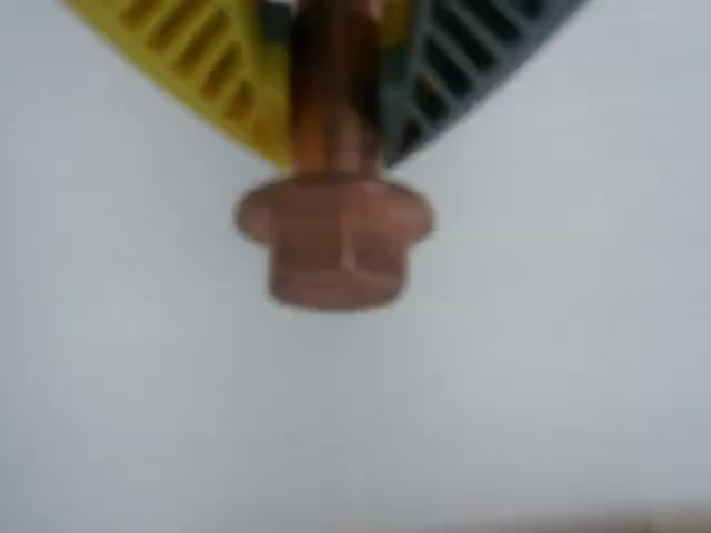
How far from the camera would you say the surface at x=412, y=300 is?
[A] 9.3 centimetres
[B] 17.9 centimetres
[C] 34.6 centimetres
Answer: C
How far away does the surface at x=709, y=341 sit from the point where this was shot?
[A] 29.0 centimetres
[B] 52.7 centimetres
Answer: A
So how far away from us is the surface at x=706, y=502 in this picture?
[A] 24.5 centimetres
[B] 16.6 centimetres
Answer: A
